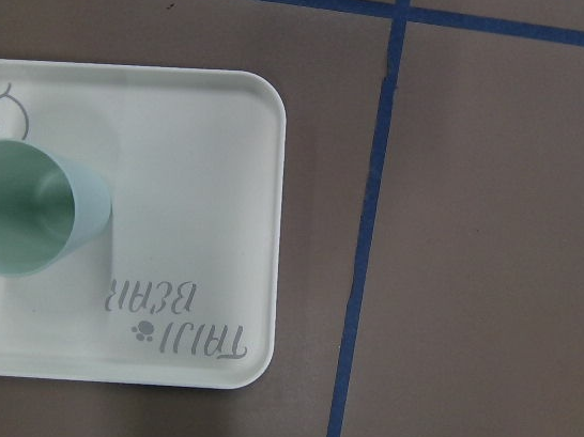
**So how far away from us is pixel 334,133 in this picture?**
Pixel 334,133 appears at a camera distance of 352 mm.

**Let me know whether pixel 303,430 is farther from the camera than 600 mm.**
no

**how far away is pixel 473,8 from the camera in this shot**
The depth of pixel 473,8 is 349 mm.

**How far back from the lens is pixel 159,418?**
The picture puts pixel 159,418 at a depth of 363 mm.

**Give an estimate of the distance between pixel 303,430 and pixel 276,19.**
The estimated distance from pixel 276,19 to pixel 303,430 is 297 mm.

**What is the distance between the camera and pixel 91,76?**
Pixel 91,76 appears at a camera distance of 345 mm.

